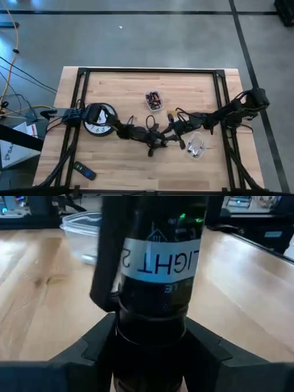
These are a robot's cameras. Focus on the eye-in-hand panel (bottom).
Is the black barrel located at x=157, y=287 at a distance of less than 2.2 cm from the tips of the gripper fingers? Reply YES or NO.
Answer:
NO
